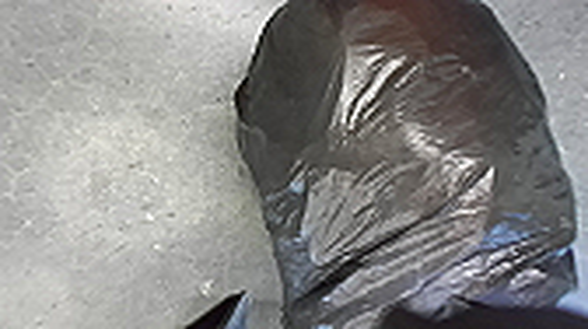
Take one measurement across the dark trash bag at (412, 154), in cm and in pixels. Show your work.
Actual span ≈ 21.2 cm
Edge pixels: (254, 174), (550, 137)
Span in the image = √((550 − 254)² + (174 − 137)²) = 298 px
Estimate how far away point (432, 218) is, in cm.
19.2
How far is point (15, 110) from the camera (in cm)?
32.0
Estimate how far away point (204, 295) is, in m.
0.40
